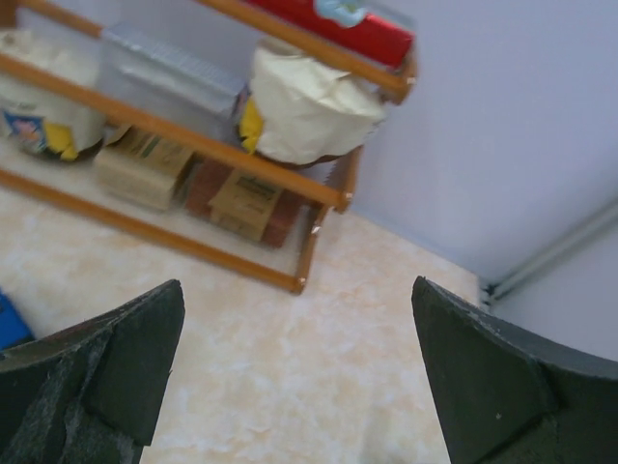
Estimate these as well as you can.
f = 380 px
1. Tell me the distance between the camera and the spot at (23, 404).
roughly 2.4 inches
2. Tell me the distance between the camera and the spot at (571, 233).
roughly 23.7 inches
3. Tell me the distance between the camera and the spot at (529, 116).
roughly 19.9 inches
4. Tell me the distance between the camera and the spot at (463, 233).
roughly 26.4 inches
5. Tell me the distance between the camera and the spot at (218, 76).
roughly 17.7 inches
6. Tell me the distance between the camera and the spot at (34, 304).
roughly 16.1 inches
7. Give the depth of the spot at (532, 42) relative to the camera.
roughly 17.6 inches
